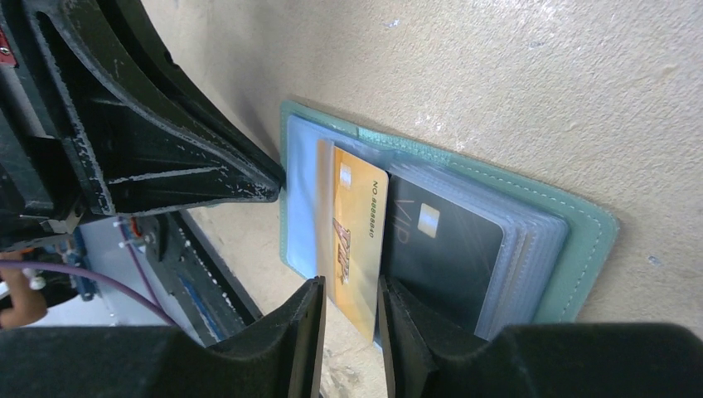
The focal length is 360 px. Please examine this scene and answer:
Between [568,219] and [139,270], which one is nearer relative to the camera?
[568,219]

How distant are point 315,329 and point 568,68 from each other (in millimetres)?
107

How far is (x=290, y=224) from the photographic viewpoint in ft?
0.70

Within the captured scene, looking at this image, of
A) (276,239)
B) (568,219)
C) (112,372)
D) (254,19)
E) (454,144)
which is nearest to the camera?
(112,372)

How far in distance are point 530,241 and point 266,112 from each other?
16.0 cm

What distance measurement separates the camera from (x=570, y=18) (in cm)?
10.0

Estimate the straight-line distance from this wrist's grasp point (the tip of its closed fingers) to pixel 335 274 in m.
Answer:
0.03

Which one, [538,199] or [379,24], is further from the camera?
[379,24]

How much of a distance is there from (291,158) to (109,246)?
61.7 centimetres

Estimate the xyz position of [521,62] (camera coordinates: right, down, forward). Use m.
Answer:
(0.051, -0.044, 0.112)

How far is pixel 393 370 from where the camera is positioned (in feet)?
0.33

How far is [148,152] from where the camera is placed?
16.7cm

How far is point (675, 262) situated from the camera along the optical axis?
0.10 meters

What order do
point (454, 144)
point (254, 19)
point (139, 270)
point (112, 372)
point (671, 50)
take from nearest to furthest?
point (112, 372) → point (671, 50) → point (454, 144) → point (254, 19) → point (139, 270)

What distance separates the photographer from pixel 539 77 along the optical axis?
0.11m

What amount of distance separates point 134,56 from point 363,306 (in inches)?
5.70

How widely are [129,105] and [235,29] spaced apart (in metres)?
0.10

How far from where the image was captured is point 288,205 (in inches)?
8.19

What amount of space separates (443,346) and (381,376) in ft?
0.50

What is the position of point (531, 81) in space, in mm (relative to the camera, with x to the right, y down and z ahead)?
(54, -38, 112)

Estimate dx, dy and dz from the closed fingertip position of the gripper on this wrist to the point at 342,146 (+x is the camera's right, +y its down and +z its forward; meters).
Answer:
(-0.004, -0.062, 0.017)

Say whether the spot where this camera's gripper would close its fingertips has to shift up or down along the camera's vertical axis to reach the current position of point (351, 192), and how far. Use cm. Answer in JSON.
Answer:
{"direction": "up", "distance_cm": 4.0}

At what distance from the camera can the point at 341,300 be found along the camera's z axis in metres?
0.18

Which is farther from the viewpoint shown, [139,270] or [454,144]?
[139,270]

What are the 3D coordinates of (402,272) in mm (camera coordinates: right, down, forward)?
(18, 28, 144)

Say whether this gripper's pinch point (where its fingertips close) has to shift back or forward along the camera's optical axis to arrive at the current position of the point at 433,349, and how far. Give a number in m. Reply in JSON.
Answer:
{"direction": "back", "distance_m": 0.077}

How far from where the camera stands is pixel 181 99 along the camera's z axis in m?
0.16
